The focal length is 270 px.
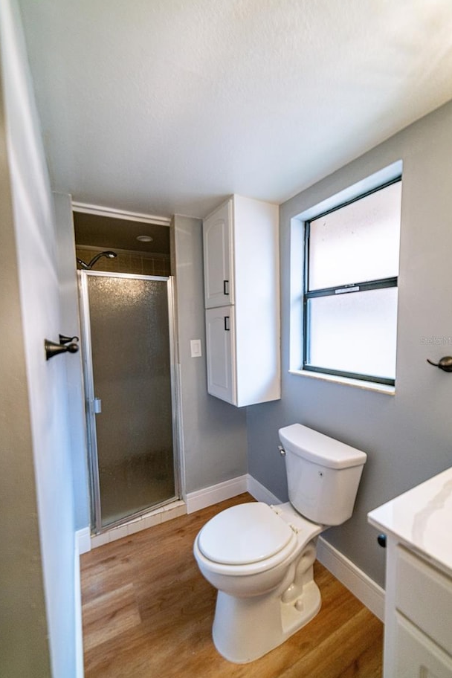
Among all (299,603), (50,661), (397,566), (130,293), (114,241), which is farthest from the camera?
(114,241)

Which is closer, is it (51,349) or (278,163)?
(51,349)

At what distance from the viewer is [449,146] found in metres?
0.96

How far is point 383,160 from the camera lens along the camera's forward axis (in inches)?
46.1

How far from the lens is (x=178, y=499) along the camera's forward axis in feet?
6.52

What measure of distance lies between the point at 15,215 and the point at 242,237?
132cm

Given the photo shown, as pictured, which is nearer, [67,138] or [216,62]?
[216,62]

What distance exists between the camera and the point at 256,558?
104 centimetres

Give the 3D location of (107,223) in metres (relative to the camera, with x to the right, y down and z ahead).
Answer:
(-0.84, -0.81, 1.87)

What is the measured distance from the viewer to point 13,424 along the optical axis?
0.43 meters

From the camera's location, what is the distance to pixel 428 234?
40.6 inches

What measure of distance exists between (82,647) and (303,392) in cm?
155

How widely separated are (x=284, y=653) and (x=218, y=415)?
1215mm

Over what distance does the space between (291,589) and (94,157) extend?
222 cm

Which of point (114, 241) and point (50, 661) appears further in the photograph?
point (114, 241)

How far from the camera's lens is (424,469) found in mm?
1060

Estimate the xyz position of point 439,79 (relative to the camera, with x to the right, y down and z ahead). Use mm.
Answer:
(687, -837, 875)

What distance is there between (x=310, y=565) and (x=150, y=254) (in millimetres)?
2637

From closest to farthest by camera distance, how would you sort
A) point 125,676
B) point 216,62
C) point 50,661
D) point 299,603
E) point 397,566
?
point 50,661 < point 397,566 < point 216,62 < point 125,676 < point 299,603

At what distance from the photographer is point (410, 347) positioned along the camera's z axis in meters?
1.10

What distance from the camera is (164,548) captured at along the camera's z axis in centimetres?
165

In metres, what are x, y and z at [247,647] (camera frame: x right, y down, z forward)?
(0.08, 1.27, 1.09)

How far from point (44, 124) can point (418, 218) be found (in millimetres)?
1473
